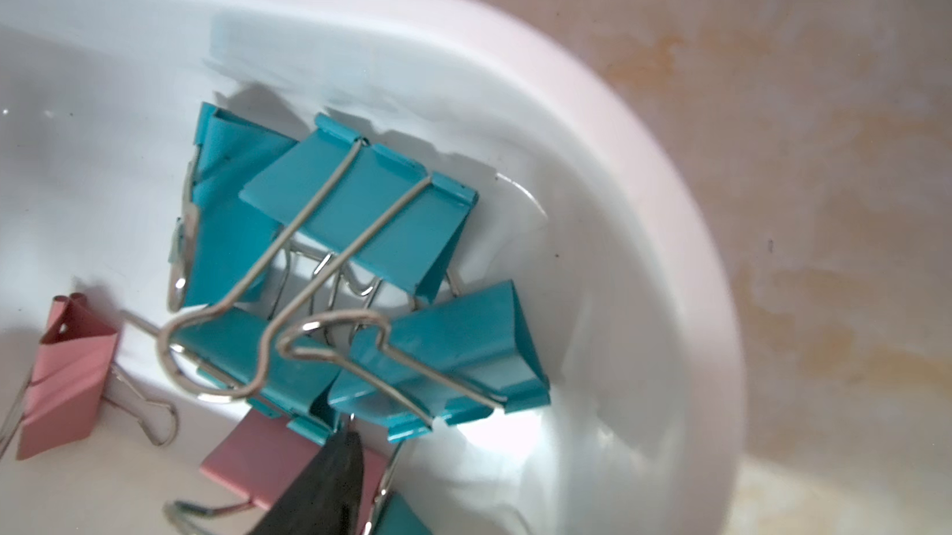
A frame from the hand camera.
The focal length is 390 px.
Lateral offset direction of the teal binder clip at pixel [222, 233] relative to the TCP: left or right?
That's left.
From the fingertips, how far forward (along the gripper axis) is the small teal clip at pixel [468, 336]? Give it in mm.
About 22 millimeters, forward only.
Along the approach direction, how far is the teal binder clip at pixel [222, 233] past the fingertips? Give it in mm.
44 millimeters along the approach axis.
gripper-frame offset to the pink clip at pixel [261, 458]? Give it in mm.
Shift 63 millimeters left, 23 millimeters down and 17 millimeters forward.
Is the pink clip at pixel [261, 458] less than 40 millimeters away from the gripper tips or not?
no
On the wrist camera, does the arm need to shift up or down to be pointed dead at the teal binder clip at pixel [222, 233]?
Up.
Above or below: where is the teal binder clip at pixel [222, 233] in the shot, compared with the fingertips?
The teal binder clip at pixel [222, 233] appears above the fingertips in the shot.
